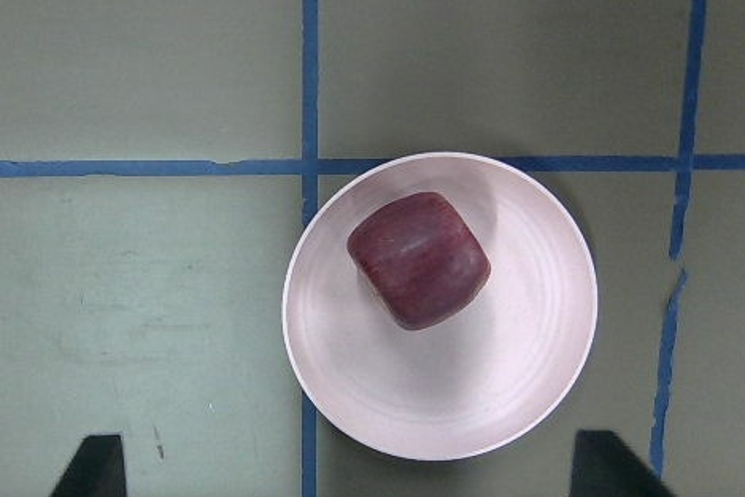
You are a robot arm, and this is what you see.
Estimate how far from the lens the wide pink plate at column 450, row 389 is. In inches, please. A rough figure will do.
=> Maybe 19 in.
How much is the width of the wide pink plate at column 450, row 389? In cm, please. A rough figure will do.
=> Just about 19 cm.
